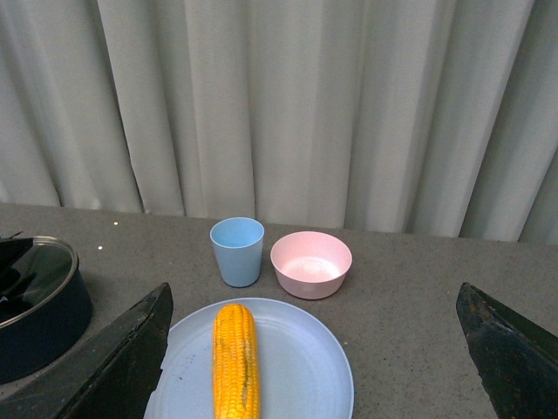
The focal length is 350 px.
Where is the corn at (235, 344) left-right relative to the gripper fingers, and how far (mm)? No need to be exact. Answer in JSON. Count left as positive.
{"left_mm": 55}
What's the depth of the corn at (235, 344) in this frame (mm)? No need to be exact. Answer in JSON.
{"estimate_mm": 366}
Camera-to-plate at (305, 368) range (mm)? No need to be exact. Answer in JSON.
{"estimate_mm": 393}
